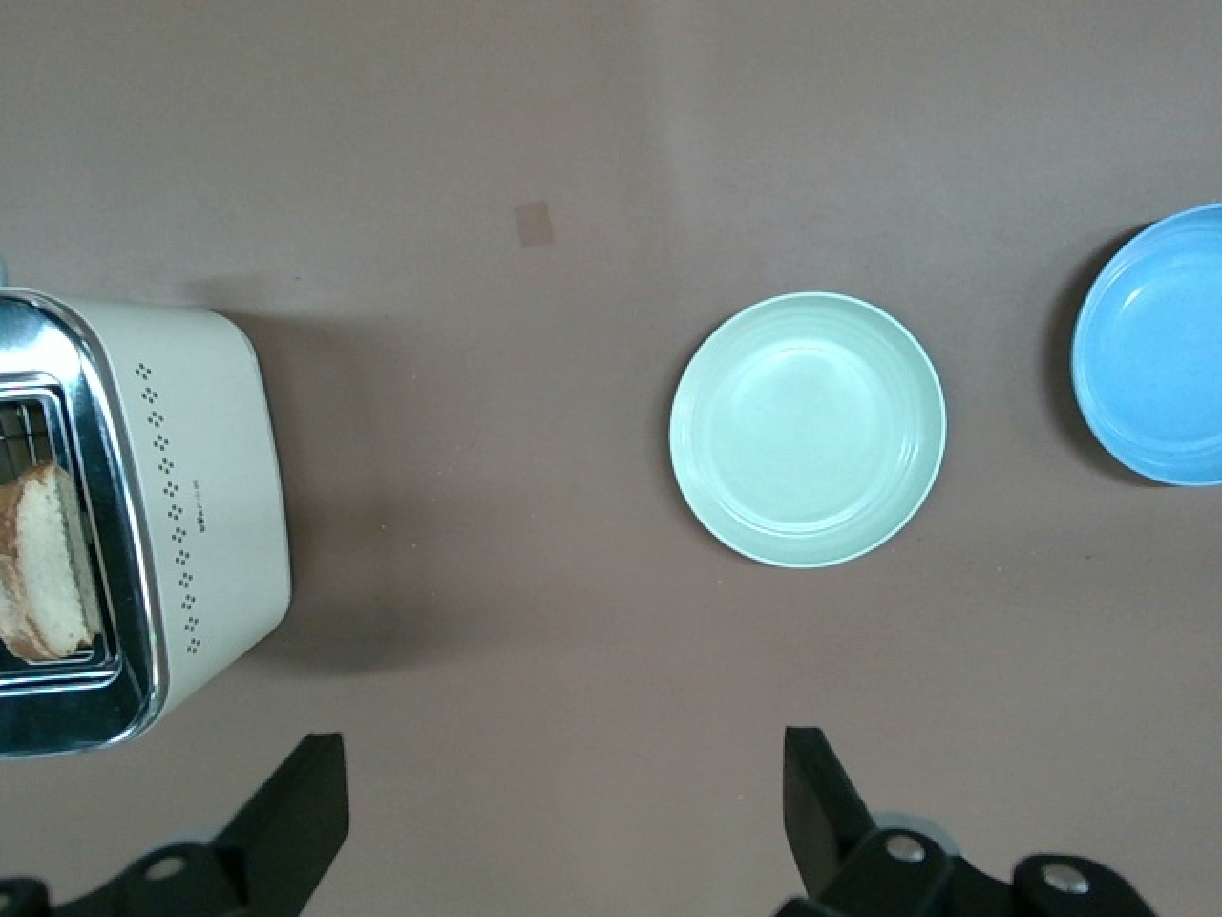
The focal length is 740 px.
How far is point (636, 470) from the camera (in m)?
0.558
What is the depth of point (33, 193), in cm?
53.0
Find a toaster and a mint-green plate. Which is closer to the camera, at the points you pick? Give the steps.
Toaster: at (174, 497), depth ≈ 41.4 cm
Mint-green plate: at (806, 430), depth ≈ 54.7 cm
Depths: 41.4 < 54.7
Closer to the camera: toaster
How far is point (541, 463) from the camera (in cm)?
55.7
